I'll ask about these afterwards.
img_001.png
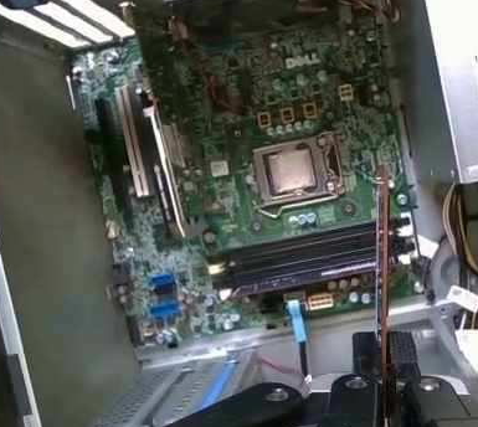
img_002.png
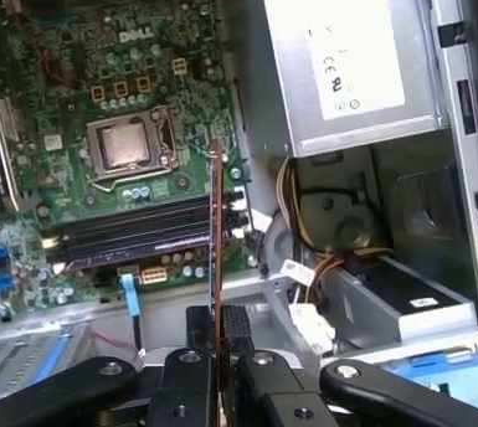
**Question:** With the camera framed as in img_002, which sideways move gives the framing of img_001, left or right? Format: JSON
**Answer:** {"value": "left"}

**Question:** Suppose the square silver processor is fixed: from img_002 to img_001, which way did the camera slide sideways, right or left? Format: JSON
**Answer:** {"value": "left"}

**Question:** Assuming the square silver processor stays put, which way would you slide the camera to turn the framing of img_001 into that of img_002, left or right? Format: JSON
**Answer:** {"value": "right"}

